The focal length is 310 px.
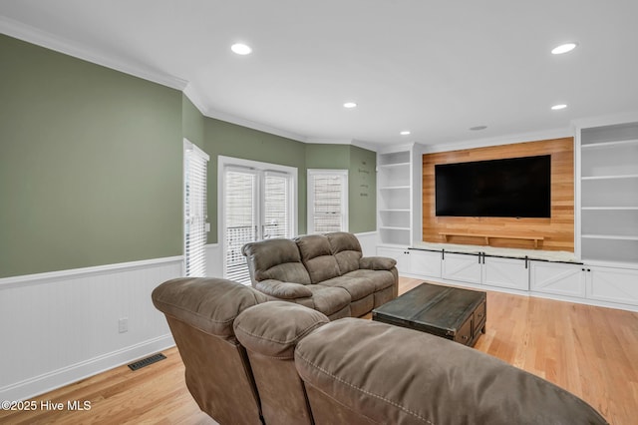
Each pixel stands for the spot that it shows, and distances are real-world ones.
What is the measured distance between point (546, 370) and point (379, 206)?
13.7 feet

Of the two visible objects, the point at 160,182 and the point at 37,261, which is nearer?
the point at 37,261

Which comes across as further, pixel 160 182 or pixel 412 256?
pixel 412 256

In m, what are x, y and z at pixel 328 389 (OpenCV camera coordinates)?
(0.02, 0.46, 0.79)

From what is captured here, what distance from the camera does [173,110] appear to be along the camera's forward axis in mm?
3055

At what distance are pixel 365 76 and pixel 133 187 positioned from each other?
2.39 metres

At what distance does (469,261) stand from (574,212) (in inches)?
66.1

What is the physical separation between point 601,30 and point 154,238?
3.95 metres

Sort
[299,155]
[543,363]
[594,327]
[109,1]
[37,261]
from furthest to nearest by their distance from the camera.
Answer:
[299,155], [594,327], [543,363], [37,261], [109,1]

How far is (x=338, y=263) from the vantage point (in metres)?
4.29

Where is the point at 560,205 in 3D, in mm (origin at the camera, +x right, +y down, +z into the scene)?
(3930, -122, 4969)

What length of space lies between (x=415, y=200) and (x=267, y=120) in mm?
3347

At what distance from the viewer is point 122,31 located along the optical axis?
222 centimetres

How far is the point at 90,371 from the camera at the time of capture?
2496 mm

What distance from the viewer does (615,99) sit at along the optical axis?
3561 mm

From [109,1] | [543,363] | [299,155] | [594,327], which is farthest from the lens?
[299,155]

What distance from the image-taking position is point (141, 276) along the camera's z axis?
281 cm

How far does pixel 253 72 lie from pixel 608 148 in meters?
5.15

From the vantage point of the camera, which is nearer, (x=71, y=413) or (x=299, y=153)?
(x=71, y=413)

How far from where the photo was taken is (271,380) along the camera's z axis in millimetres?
1104

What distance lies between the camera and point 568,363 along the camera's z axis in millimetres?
2730

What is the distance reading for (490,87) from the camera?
10.5 feet

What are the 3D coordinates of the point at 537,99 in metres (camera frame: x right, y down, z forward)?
(2.54, -1.31, 3.54)
